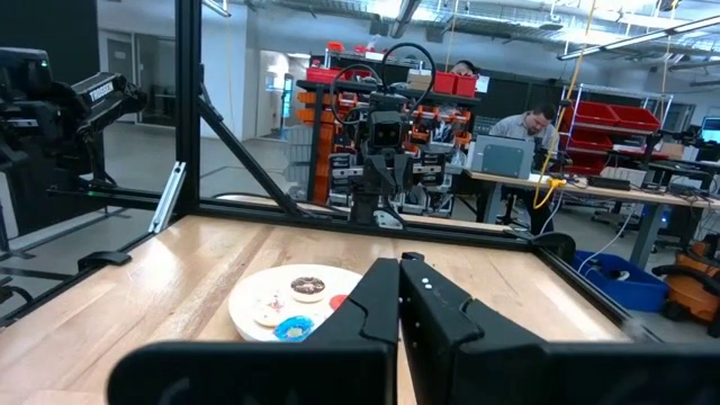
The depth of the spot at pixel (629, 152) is 2.94 meters.
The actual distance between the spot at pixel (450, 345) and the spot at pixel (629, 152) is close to 3.63 meters.
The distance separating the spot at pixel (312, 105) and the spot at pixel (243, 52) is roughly 2.77 meters.
